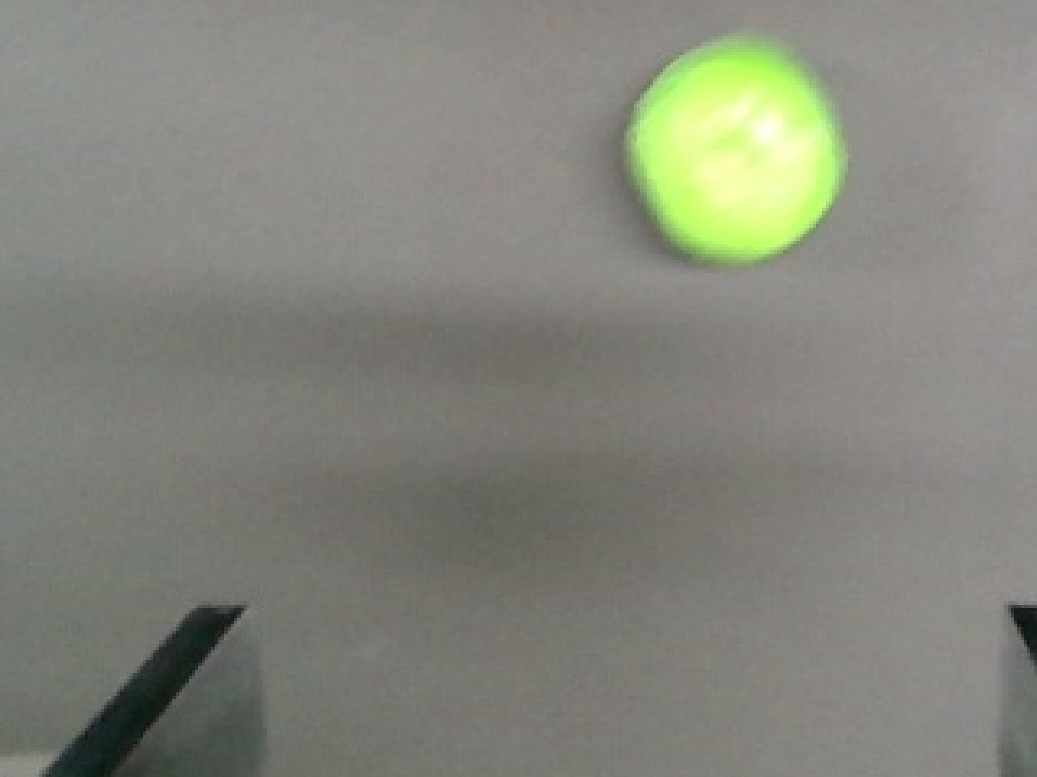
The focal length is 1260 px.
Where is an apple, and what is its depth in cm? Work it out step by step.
Position in the image: (739, 151)
Opposite edges: (683, 57), (789, 248)
Span in the image = sqrt((789 - 683)^2 + (248 - 57)^2) = 218 px
True span: about 6.9 cm
Depth = focal length * true span / span in the image = 1260 * 6.9 / 218 = 39.9 cm
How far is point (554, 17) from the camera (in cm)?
45.1
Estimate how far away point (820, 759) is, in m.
0.48
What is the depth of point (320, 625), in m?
0.48
